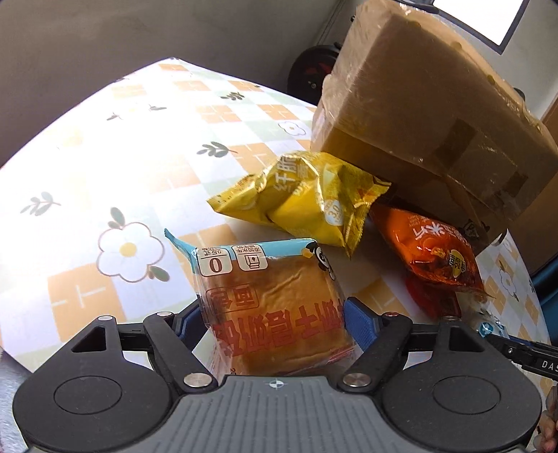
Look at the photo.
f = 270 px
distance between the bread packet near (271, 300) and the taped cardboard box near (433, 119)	227 mm
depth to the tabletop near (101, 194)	216 mm
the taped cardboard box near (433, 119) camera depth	216 mm
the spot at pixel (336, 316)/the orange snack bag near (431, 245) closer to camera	The spot at pixel (336, 316)
